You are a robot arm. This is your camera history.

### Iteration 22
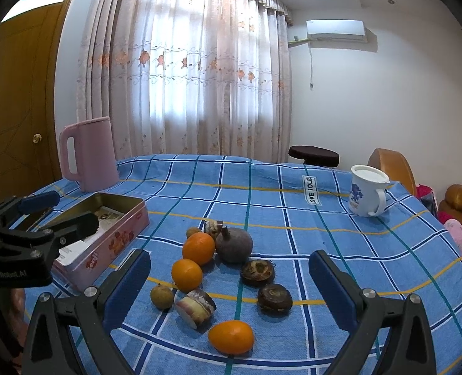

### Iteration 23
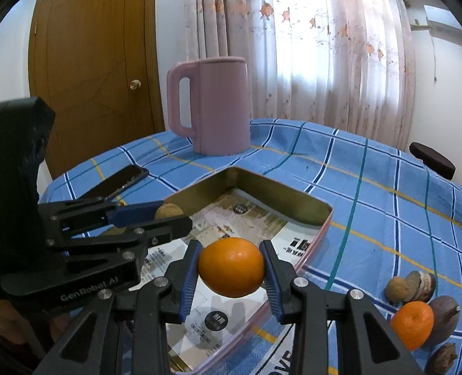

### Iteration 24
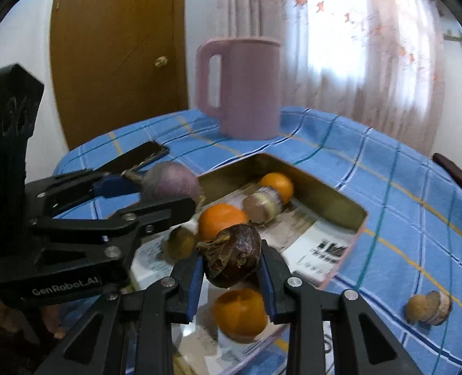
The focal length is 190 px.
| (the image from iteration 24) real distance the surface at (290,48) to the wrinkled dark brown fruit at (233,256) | 1086 millimetres |
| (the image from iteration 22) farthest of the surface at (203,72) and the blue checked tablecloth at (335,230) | the surface at (203,72) |
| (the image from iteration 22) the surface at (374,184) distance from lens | 319 millimetres |
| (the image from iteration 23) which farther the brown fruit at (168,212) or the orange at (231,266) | the brown fruit |
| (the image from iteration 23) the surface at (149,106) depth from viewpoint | 929 millimetres |
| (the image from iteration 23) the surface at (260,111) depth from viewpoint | 1029 millimetres |
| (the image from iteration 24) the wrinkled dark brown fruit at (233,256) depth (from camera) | 91 millimetres |
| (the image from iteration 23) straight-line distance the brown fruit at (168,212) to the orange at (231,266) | 82 millimetres |
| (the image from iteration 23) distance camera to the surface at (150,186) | 307 millimetres |
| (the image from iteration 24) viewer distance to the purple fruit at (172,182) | 123 millimetres |
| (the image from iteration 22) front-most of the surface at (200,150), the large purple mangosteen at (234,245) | the large purple mangosteen at (234,245) |
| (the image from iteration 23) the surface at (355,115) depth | 1171 millimetres |
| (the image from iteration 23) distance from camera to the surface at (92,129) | 805 millimetres |
